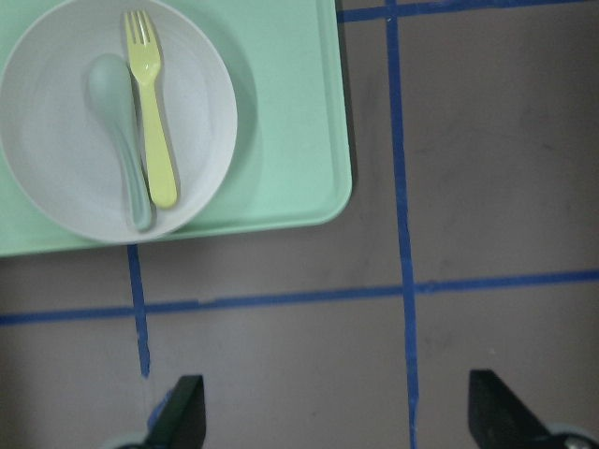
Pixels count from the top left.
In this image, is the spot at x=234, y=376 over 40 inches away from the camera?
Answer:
no
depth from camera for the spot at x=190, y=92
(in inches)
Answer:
14.7 inches.
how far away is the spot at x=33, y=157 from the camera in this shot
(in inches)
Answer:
Maybe 15.0 inches.
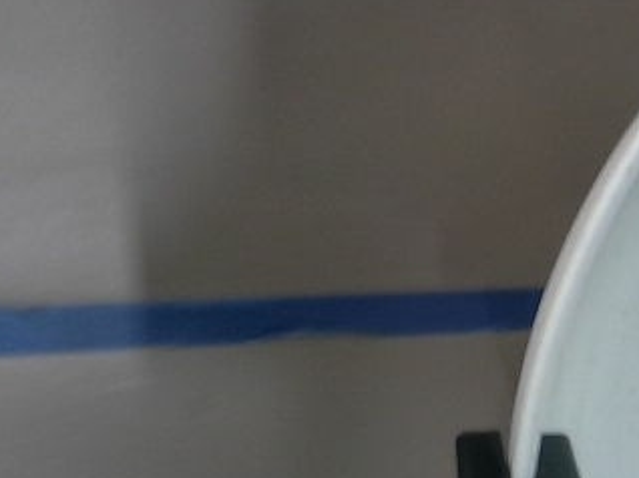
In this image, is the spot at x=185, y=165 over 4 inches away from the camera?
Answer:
yes
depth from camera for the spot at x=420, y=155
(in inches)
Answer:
8.9 inches.
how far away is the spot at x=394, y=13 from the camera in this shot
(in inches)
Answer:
Maybe 8.5 inches.
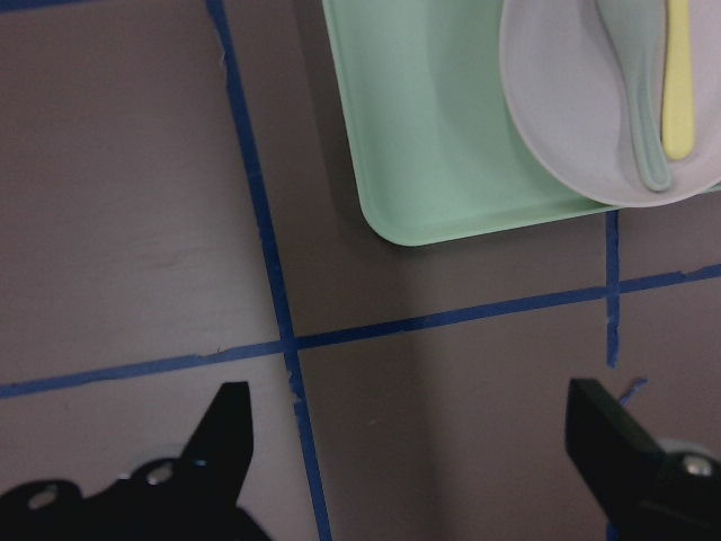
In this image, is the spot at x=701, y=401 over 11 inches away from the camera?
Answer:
yes
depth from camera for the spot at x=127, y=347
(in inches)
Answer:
14.0 inches.
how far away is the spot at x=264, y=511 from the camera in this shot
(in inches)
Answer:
Maybe 15.9 inches.
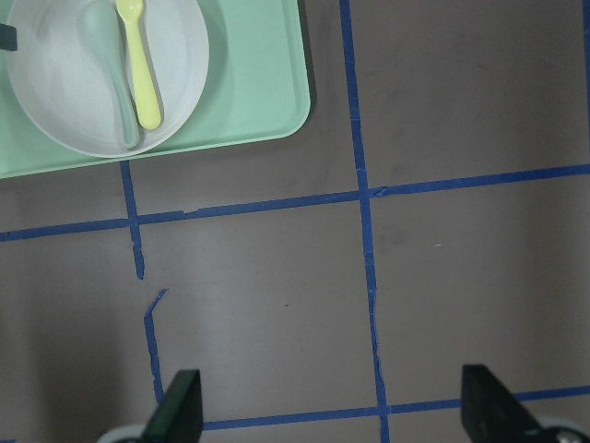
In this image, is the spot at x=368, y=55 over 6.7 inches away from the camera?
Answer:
yes
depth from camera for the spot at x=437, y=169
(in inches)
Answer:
17.4 inches.
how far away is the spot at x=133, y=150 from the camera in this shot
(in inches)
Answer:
Maybe 17.5 inches.
